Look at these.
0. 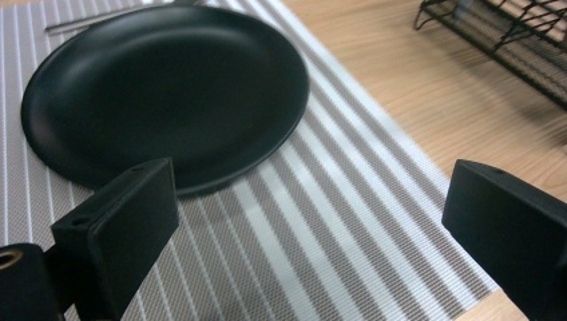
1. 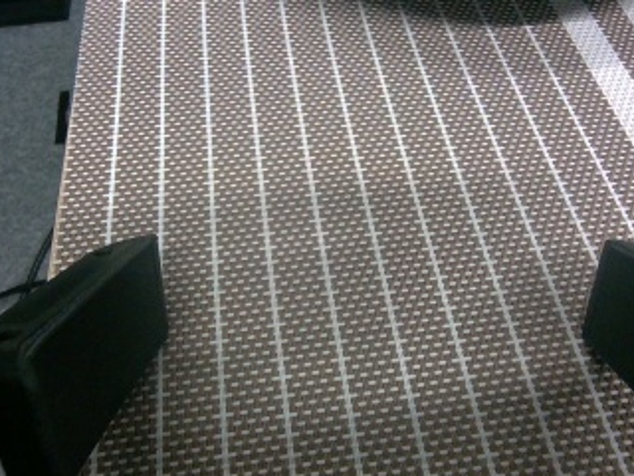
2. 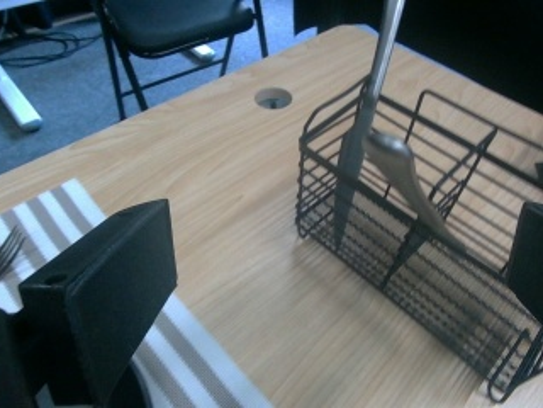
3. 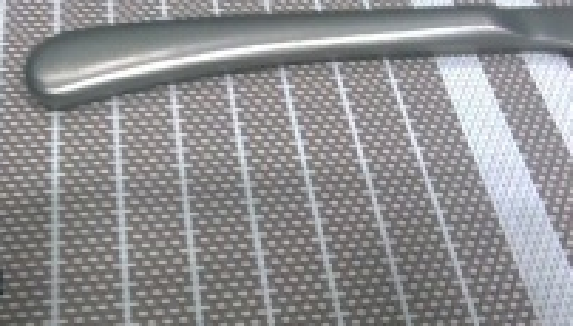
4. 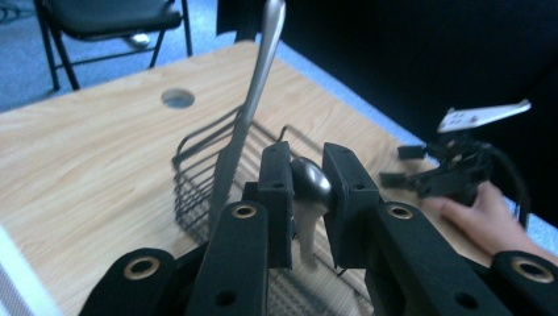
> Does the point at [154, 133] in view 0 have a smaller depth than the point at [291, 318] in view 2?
Yes
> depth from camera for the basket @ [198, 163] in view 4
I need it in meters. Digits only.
0.358
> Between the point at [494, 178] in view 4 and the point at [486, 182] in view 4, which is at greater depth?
point at [494, 178] in view 4
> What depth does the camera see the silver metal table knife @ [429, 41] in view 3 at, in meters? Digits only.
0.153
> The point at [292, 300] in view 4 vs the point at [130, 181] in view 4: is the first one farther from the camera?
No
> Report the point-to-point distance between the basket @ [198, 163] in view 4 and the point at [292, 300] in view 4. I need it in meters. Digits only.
0.192
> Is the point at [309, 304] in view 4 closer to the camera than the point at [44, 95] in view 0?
No
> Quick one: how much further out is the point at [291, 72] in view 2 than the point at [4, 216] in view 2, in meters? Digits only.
0.158
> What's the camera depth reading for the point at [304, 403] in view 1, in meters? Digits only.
0.088
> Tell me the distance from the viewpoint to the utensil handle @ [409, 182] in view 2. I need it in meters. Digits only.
0.135
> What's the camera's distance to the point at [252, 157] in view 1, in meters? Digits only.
0.116
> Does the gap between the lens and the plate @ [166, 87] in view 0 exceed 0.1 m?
Yes
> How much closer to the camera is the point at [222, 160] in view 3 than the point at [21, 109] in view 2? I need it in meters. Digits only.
1.272
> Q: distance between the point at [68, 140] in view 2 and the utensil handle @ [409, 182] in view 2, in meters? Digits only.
1.469
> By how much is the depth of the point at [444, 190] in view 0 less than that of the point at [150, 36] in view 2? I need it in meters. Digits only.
0.735
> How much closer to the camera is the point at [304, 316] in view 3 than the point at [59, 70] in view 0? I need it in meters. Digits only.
0.121
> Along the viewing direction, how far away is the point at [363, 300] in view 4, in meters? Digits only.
0.292
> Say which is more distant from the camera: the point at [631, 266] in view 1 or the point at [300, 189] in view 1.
point at [300, 189] in view 1
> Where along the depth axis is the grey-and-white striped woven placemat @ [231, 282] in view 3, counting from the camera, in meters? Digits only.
0.115
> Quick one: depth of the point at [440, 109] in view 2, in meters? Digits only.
0.470
